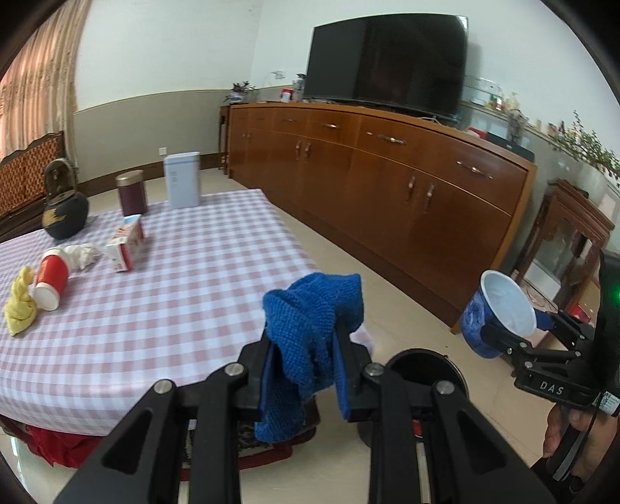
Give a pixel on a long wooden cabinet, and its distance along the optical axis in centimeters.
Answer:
(387, 185), 95.5 centimeters

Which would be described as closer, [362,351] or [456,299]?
[362,351]

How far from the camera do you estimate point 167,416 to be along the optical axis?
0.051 m

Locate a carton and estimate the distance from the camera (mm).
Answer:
(128, 244), 290 mm

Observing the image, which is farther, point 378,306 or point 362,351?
point 378,306

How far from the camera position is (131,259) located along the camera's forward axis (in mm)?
299

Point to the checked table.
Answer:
(174, 295)

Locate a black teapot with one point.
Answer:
[64, 209]

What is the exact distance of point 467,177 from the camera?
2.179 ft

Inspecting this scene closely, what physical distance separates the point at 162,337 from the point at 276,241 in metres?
0.250

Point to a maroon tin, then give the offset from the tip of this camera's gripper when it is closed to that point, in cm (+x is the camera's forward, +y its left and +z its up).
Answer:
[131, 194], offset (28.5, 38.8, 19.3)

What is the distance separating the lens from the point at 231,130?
195.0 cm

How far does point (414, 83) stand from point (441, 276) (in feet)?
3.215

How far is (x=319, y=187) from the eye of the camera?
1298 millimetres

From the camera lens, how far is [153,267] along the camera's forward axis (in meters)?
0.317

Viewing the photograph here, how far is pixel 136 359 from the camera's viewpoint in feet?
0.627

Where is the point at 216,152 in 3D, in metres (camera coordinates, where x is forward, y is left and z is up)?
(2.449, 1.031, 1.327)

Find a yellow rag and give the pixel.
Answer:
[21, 306]

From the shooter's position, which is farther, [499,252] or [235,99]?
[235,99]

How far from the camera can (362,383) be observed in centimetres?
7.4

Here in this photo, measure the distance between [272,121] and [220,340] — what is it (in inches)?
63.75

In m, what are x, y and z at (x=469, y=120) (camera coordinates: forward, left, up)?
(0.826, -0.861, 0.741)

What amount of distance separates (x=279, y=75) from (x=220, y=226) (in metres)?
2.245
